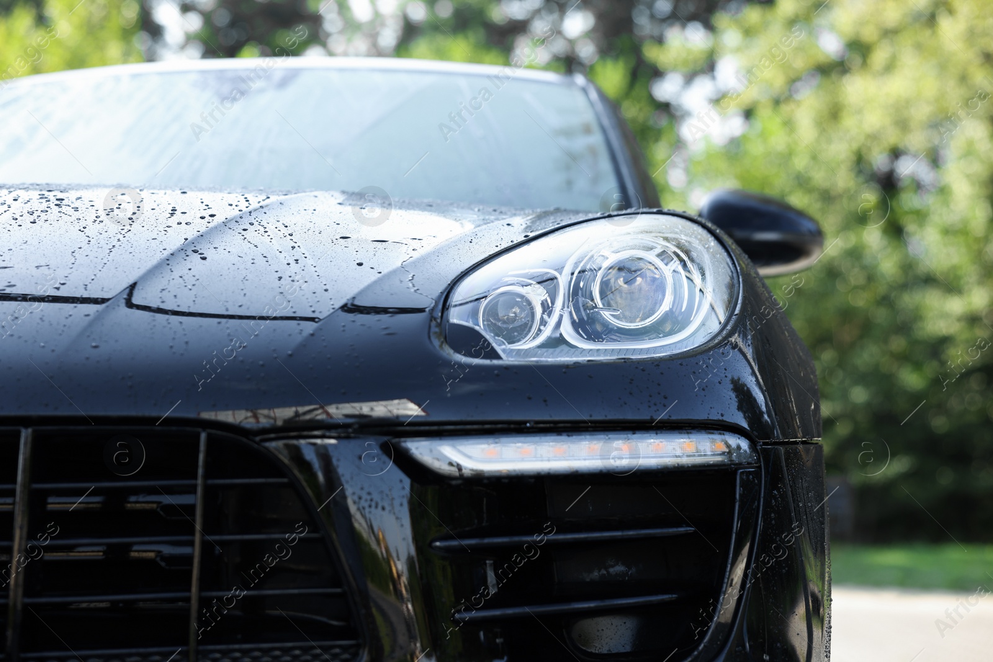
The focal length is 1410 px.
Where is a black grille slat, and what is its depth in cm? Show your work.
Location: (556, 538)
Endpoints: (431, 546), (695, 530)
Size in the image = √((695 − 431)² + (546 − 530)²) = 264 px
Physical size ≈ 34.4 cm
Distance from the camera = focal length × physical size ÷ size in the image = 1410 × 34.4 ÷ 264 = 183.7 cm
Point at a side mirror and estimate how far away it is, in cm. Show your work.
Location: (766, 230)
Endpoints: (706, 198), (817, 257)
Size in the image = √((817 − 706)² + (257 − 198)²) = 126 px
Physical size ≈ 25.2 cm
Distance from the camera = focal length × physical size ÷ size in the image = 1410 × 25.2 ÷ 126 = 282.0 cm
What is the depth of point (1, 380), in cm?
180.6
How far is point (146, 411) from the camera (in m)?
1.797
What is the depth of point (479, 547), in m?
1.821
